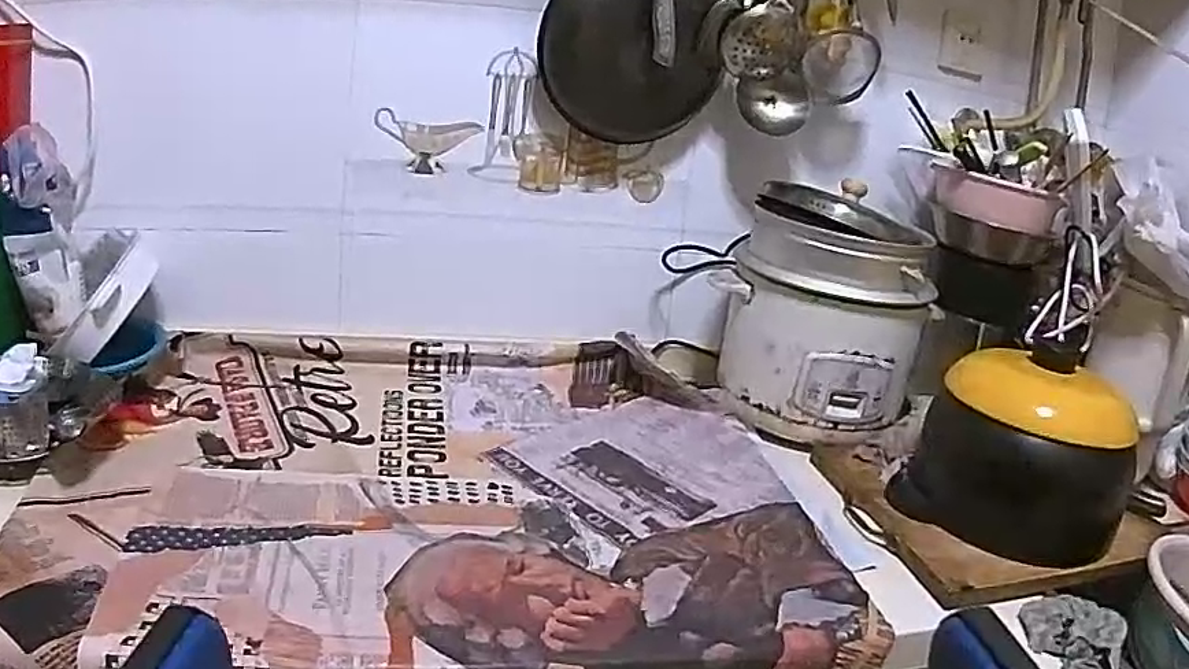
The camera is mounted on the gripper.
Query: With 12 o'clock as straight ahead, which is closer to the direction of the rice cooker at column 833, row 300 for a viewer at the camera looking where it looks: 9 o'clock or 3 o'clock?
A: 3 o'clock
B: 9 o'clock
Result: A
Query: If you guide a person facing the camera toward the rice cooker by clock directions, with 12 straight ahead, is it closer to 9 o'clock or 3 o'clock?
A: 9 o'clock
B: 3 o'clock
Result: A
